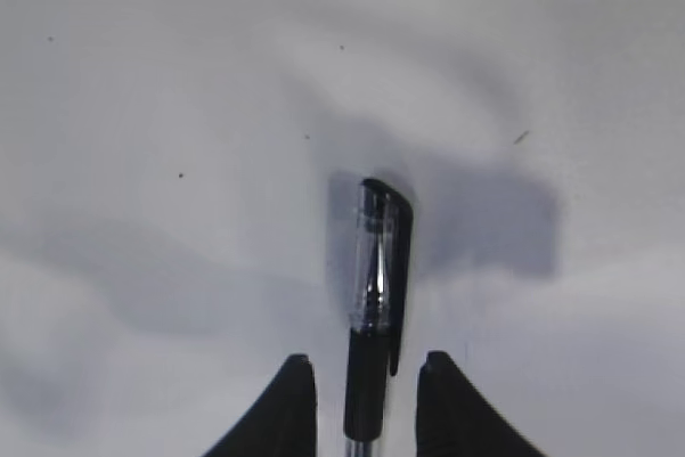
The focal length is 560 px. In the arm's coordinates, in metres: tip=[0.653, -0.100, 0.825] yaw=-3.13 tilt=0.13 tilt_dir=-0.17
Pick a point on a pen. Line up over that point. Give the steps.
Pen: pixel (385, 211)
Where the gripper would land: (369, 331)
Offset right in the picture ≈ 0.003 m
Offset up in the picture ≈ 0.029 m
Picture right, in the arm's axes = (cos(yaw), sin(yaw)) = (cos(-3.13), sin(-3.13)) = (-1.000, -0.012)
Picture up, in the arm's axes = (-sin(yaw), cos(yaw)) = (0.012, -1.000)
Move = offset right × picture right + offset up × picture up = 0.003 × (-1.000, -0.012) + 0.029 × (0.012, -1.000) = (-0.003, -0.029) m
Target = tip + move = (0.653, -0.100) + (-0.003, -0.029) = (0.650, -0.129) m
Length of the move = √((-0.003)² + (-0.029)²) = 0.029 m
Lined up already (within 0.02 m)? 0.029 ≥ 0.02, so no
